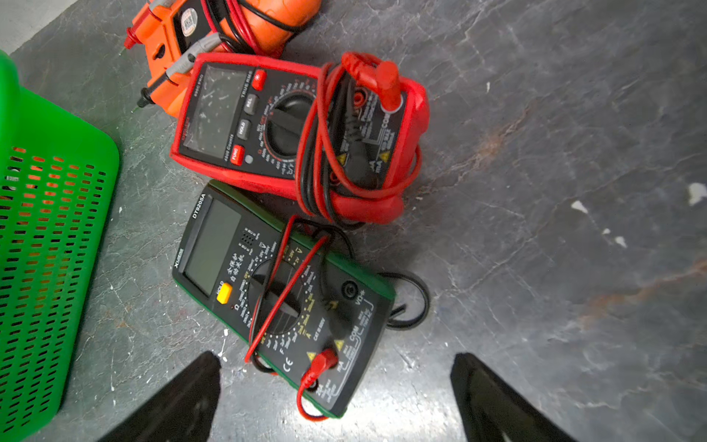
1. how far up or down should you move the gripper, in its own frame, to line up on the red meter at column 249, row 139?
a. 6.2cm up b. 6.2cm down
a
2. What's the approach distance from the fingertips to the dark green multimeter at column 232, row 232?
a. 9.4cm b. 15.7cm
a
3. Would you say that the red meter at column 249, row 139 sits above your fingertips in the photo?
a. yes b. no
a
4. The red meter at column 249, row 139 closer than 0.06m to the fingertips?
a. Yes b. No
b
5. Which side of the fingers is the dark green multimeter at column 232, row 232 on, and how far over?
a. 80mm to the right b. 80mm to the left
b
